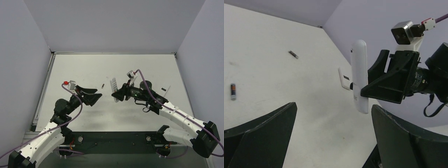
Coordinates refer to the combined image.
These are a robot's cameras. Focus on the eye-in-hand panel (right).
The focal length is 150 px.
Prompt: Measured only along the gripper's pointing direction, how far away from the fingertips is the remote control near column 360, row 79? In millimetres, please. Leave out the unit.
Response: 101

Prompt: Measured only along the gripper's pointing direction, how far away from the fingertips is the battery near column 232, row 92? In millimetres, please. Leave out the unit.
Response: 117

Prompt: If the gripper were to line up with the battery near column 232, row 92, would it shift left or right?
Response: left

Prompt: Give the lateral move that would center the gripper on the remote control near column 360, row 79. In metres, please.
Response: right: 0.044

